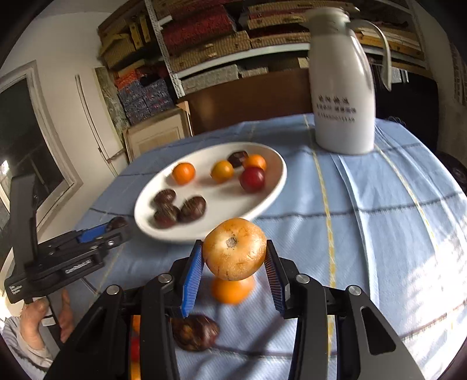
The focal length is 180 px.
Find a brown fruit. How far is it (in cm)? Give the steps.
Pixel: (234, 248)
Edge pixels: (210, 270), (260, 229)
Apparent span = √((260 − 210)² + (270 − 229)²) = 65 px
Real span ≈ 4.2 cm
Distance = focal length × real span ÷ apparent span = 180 × 4.2 ÷ 65 = 11.6 cm
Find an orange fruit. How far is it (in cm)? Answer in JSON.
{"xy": [227, 292], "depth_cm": 13.9}
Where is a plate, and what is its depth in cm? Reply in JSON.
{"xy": [227, 201], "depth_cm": 27.0}
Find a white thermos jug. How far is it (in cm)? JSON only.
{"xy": [341, 78], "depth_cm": 21.3}
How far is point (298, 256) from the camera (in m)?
0.176
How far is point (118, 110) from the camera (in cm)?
118.8
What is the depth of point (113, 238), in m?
0.158
